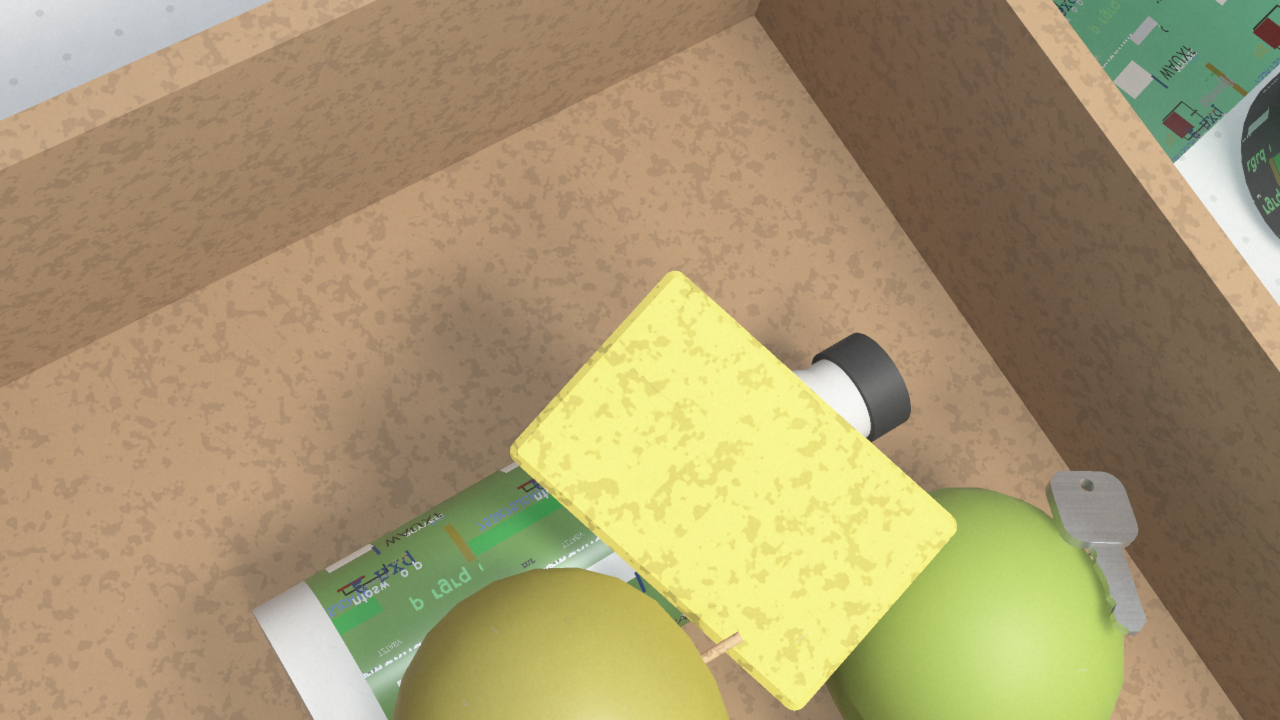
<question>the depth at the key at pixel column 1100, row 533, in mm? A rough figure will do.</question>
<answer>411</answer>
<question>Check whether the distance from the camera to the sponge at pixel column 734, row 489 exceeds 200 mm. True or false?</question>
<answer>True.</answer>
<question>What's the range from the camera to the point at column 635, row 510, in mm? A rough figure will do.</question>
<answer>378</answer>
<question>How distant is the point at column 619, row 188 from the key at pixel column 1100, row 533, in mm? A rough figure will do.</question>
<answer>186</answer>
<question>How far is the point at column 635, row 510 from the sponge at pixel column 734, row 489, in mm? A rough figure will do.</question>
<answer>24</answer>
